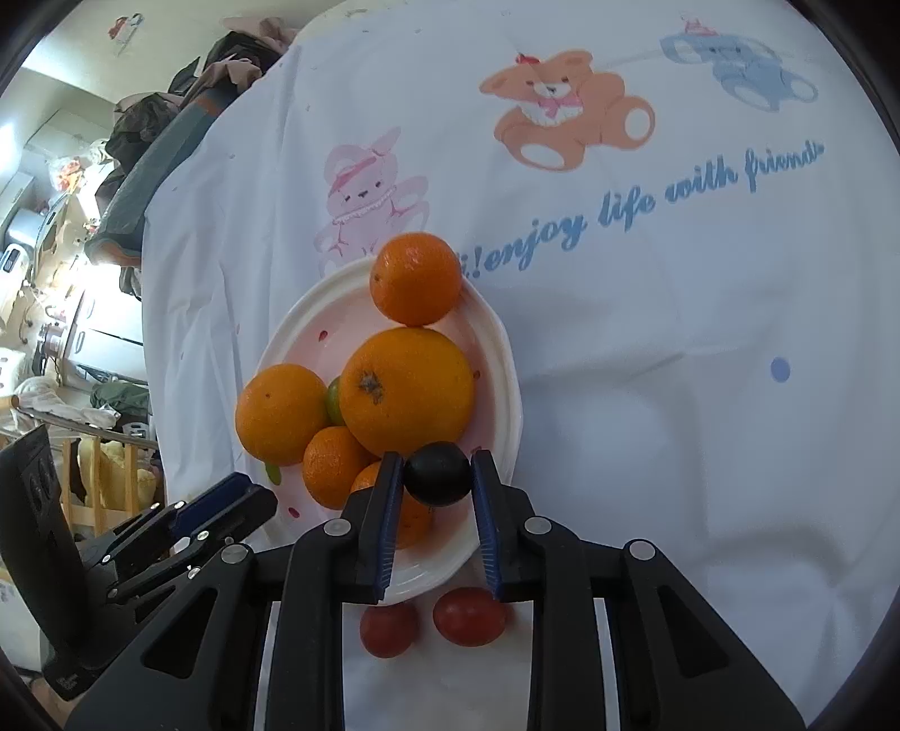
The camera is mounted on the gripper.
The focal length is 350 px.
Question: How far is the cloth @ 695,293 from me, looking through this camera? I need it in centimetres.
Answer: It's about 11.4 cm away.

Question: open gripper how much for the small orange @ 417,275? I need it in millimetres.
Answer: Probably around 41 mm.

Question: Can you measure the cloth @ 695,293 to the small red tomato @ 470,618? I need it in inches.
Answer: Close to 6.7 in.

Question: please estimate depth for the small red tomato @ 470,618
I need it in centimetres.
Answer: Its depth is about 12.3 cm.

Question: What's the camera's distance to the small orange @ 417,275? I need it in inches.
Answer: 5.6 in.

